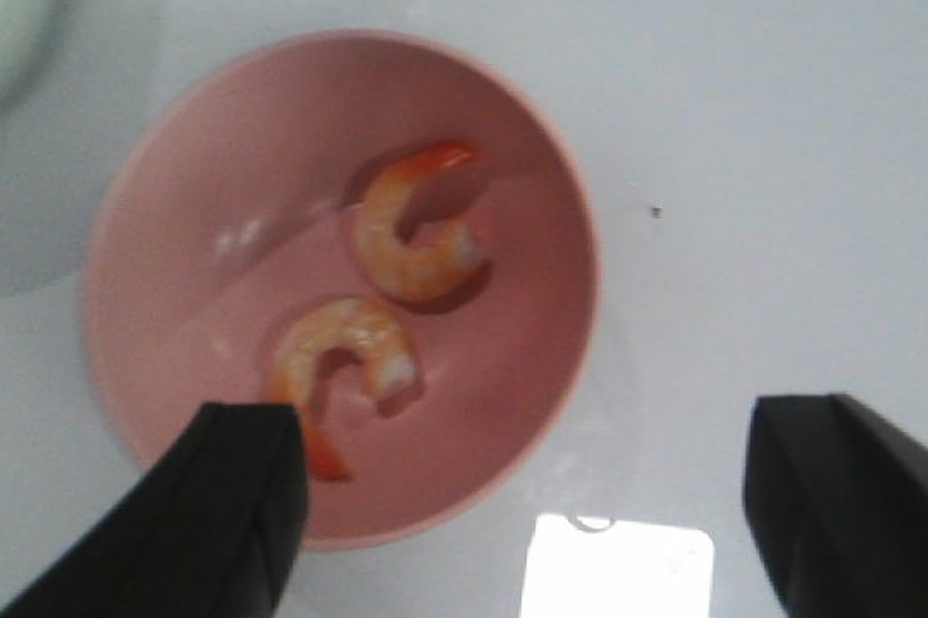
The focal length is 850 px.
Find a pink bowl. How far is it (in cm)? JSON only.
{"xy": [224, 217], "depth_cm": 25.8}
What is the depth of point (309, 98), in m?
0.248
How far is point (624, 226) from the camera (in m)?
0.286
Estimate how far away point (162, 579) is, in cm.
7.4
